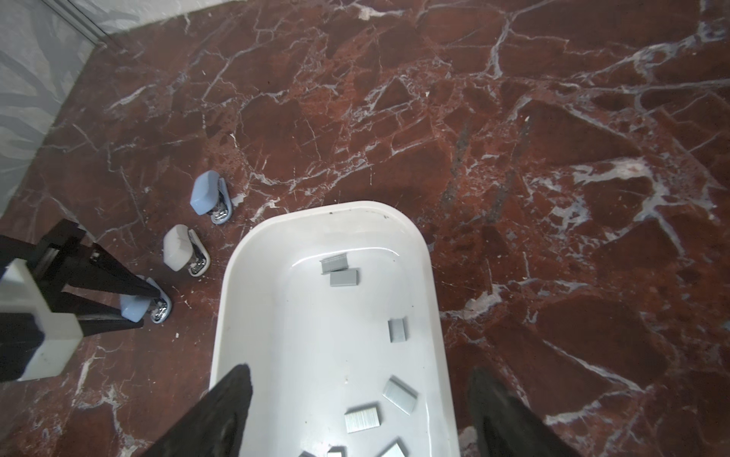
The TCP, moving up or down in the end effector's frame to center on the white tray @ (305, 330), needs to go 4.0 in down.
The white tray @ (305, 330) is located 6.4 in from the end effector's fingertips.
